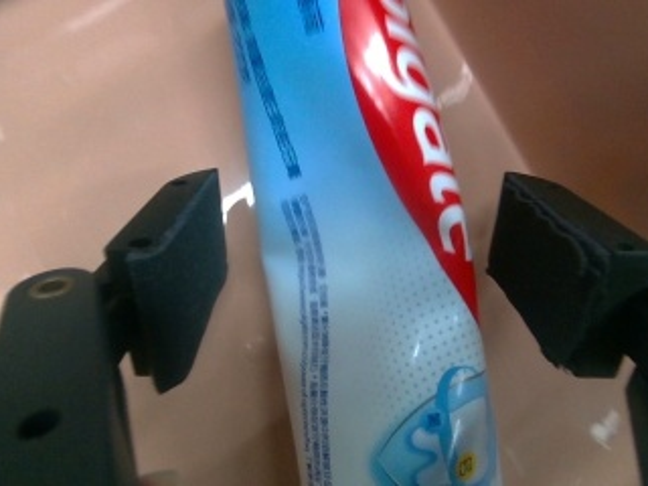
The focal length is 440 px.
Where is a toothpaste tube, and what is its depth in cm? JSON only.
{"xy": [367, 258], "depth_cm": 10.1}
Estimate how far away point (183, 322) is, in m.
0.088
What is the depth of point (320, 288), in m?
0.102
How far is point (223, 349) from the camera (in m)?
0.144
